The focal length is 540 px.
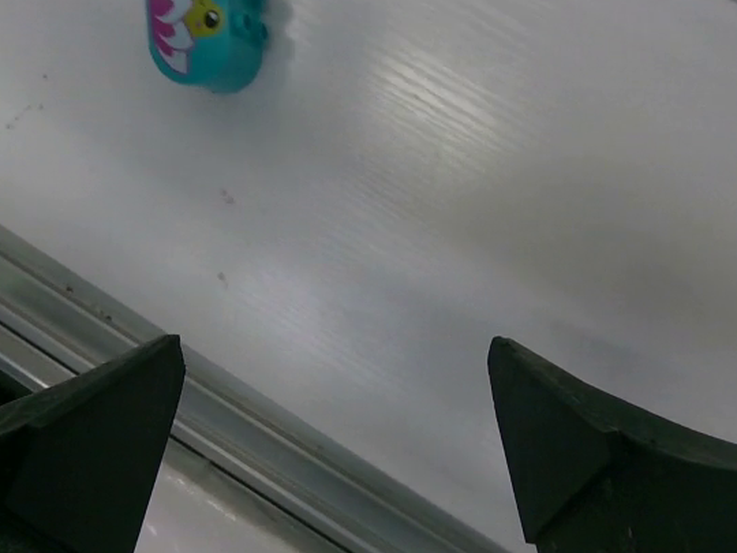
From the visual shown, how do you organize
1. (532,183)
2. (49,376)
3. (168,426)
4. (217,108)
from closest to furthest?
1. (168,426)
2. (532,183)
3. (217,108)
4. (49,376)

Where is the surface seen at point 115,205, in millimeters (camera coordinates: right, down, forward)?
(-133, -37, 276)

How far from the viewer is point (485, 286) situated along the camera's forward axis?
239mm

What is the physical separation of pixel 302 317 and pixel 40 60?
7.50 inches

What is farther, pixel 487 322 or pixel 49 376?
pixel 49 376

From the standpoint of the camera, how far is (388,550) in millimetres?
290

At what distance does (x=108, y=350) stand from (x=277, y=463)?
0.12m

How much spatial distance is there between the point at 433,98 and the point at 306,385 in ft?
0.49

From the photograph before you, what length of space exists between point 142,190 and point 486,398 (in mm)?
199

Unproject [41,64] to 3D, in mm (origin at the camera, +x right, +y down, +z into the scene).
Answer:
(-169, -110, 271)

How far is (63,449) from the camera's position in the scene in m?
0.09

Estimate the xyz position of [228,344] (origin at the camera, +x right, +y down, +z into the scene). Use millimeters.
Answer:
(-73, 35, 276)

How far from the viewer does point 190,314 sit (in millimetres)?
278

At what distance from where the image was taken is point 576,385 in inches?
4.24

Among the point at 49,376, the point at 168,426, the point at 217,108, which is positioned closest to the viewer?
the point at 168,426

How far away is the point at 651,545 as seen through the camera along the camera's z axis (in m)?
0.07

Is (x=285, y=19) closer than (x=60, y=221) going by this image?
Yes

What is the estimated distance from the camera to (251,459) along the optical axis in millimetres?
299

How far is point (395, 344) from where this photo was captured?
25.4 centimetres

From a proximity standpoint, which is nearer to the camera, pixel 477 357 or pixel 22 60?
pixel 477 357

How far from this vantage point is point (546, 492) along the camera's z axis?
0.11 metres

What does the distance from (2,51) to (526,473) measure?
321 millimetres

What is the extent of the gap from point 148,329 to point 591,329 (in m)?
0.22
